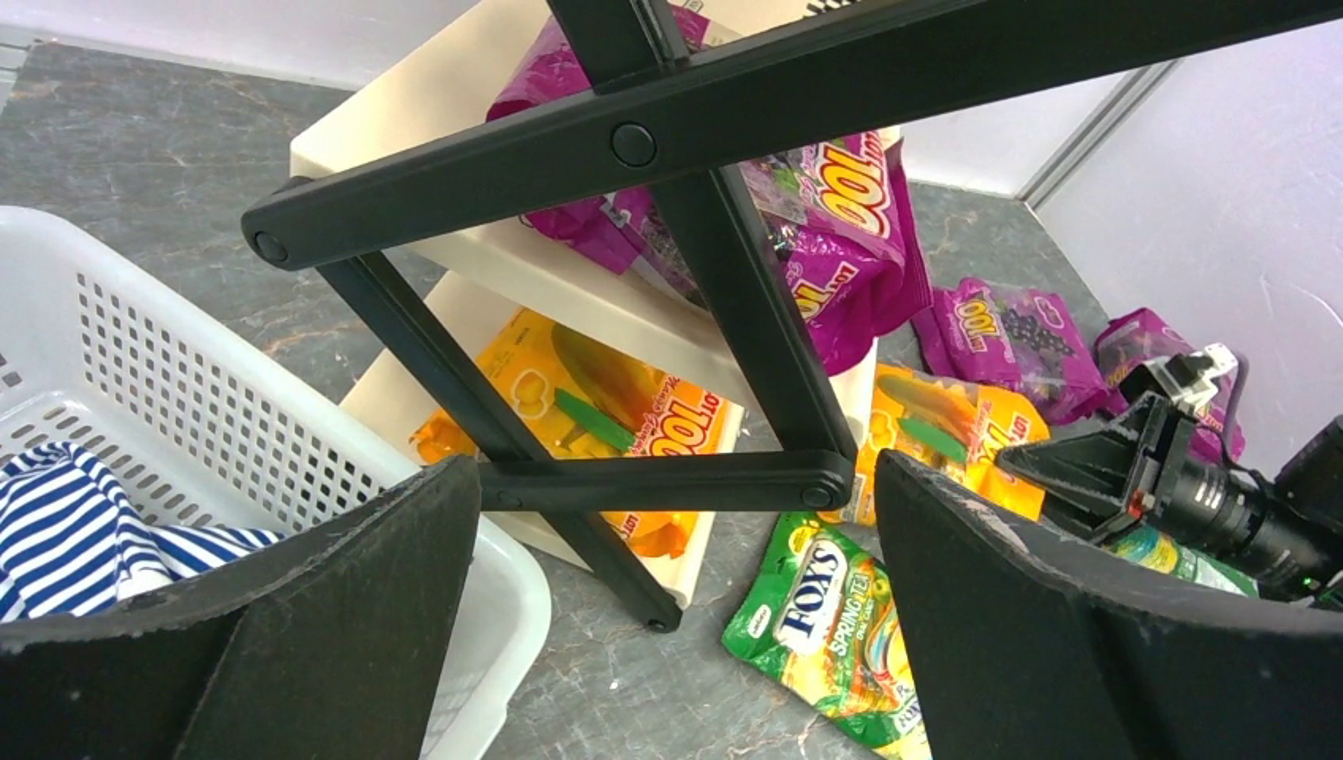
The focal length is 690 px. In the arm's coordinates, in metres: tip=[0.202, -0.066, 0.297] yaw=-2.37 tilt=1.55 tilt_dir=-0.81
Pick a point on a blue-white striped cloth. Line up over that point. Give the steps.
Blue-white striped cloth: at (79, 515)
Spot straight below the gripper: (500, 734)
Gap right in the image ≈ -0.208 m
Gap up in the image ≈ 0.069 m
Image right, in the arm's axes = (cos(yaw), sin(yaw)) = (cos(-2.37), sin(-2.37)) = (-0.717, -0.697)
Image up, in the arm's axes = (-sin(yaw), cos(yaw)) = (0.697, -0.717)
Move = gap right × image right + gap up × image up = -0.208 × (-0.717, -0.697) + 0.069 × (0.697, -0.717) = (0.197, 0.096) m
New position = tip + move = (0.202, -0.066) + (0.197, 0.096) = (0.399, 0.030) m
Distance to move = √(0.197² + 0.096²) = 0.219 m
Lined up to begin with (within 0.02 m)? 0.219 ≥ 0.02, so no
